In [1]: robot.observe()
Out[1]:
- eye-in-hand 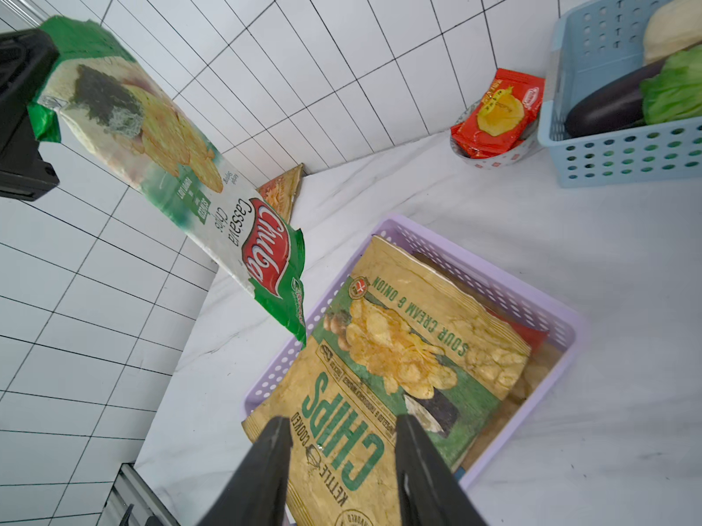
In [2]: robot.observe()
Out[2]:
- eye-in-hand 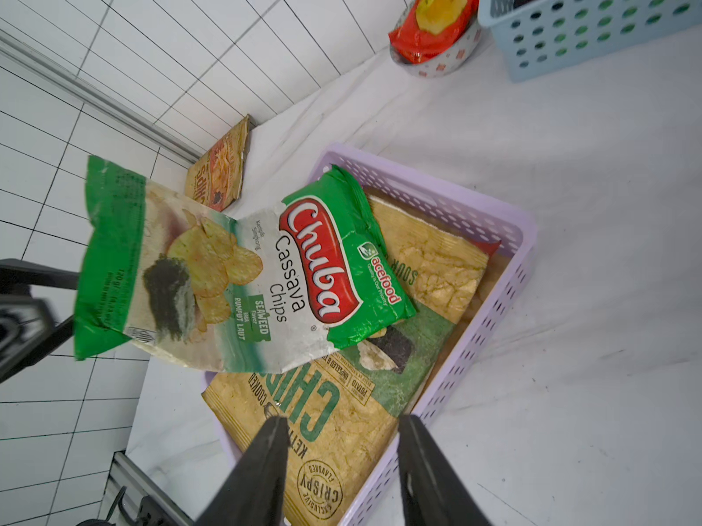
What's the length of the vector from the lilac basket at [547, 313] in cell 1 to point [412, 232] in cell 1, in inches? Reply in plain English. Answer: Measured in 3D, the distance from the lilac basket at [547, 313] in cell 1 to point [412, 232] in cell 1 is 6.7 inches.
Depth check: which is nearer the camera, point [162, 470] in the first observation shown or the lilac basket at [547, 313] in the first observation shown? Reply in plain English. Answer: Between point [162, 470] in the first observation shown and the lilac basket at [547, 313] in the first observation shown, the one that comes first in depth is the lilac basket at [547, 313] in the first observation shown.
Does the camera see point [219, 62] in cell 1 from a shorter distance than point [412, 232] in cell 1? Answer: No
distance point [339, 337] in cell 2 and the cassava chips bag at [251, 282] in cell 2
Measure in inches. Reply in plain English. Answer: Point [339, 337] in cell 2 and the cassava chips bag at [251, 282] in cell 2 sit about 3.9 inches from each other.
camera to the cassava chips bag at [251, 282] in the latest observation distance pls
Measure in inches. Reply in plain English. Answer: The depth of the cassava chips bag at [251, 282] in the latest observation is 11.1 inches.
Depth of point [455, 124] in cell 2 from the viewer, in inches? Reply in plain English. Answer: Looking through the camera, point [455, 124] in cell 2 is about 14.1 inches away.
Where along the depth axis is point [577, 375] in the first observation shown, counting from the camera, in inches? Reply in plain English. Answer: The estimated depth of point [577, 375] in the first observation shown from the camera is 11.4 inches.
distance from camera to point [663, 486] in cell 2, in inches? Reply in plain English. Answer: Seen from the camera, point [663, 486] in cell 2 lies at a depth of 7.5 inches.
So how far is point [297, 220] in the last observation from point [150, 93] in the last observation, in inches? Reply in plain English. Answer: Between point [297, 220] in the last observation and point [150, 93] in the last observation, the distance is 25.0 inches.
